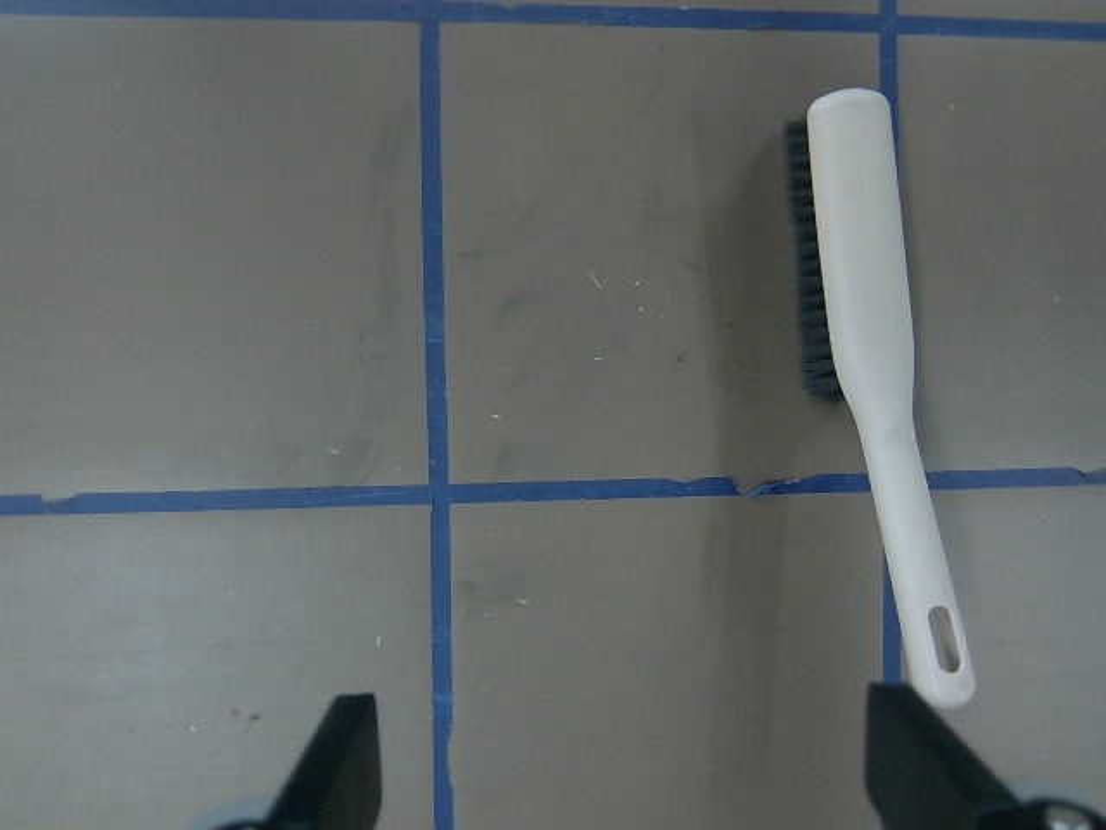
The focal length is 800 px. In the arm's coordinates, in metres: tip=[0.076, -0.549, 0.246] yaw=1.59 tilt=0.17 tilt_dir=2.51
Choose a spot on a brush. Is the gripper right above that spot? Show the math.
Brush: pixel (854, 293)
Going straight down, the gripper lands at: (535, 546)
Gap right in the image ≈ 0.142 m
Gap up in the image ≈ 0.118 m
Image right, in the arm's axes = (cos(yaw), sin(yaw)) = (cos(1.59), sin(1.59)) = (-0.019, 1.000)
Image up, in the arm's axes = (-sin(yaw), cos(yaw)) = (-1.000, -0.019)
Move = gap right × image right + gap up × image up = 0.142 × (-0.019, 1.000) + 0.118 × (-1.000, -0.019) = (-0.121, 0.140) m
Target = tip + move = (0.076, -0.549) + (-0.121, 0.140) = (-0.045, -0.409) m
Length of the move = √((-0.121)² + 0.140²) = 0.185 m
Lined up (within 0.02 m)? 0.185 ≥ 0.02, so no
